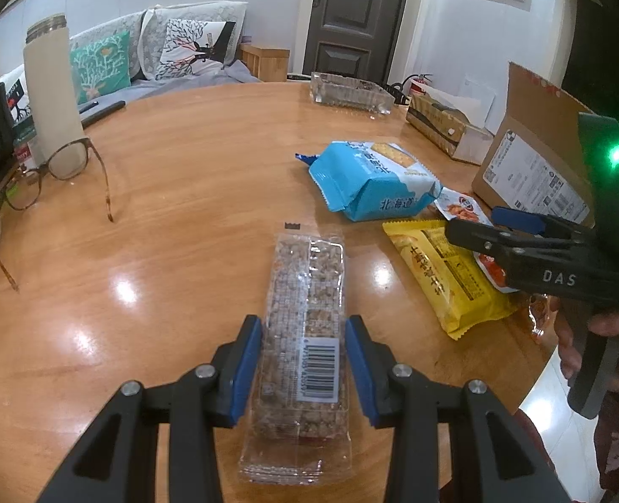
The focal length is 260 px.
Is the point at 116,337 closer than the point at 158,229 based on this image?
Yes

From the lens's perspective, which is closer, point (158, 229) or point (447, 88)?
point (158, 229)

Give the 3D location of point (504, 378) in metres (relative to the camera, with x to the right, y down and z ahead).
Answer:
(0.130, 0.083, 0.121)

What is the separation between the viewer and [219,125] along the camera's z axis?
0.988 ft

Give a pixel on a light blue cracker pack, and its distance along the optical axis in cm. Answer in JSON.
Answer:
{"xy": [372, 180], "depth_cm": 17.1}

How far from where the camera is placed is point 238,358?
0.277 feet

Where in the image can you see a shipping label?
(533, 172)

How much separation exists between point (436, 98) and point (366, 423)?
449mm

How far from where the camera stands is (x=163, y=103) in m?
0.371

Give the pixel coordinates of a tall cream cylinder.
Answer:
(53,91)

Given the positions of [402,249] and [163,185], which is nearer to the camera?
[402,249]

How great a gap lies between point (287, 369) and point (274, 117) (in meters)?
0.341

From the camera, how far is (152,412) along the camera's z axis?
5.9cm

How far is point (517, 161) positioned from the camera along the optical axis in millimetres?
203

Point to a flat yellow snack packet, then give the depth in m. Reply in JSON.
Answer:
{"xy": [444, 277], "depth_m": 0.148}

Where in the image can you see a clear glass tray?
[351, 93]

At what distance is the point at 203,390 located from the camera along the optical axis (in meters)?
0.067

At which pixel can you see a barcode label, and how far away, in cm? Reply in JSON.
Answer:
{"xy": [305, 341], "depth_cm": 11.7}

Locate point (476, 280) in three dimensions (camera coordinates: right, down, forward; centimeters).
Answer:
(11.4, 1.9, 15.0)

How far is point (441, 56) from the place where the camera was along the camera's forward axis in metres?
1.464

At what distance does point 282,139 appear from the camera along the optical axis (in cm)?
28.5

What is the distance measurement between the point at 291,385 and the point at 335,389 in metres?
0.020

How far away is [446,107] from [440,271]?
1.091 ft
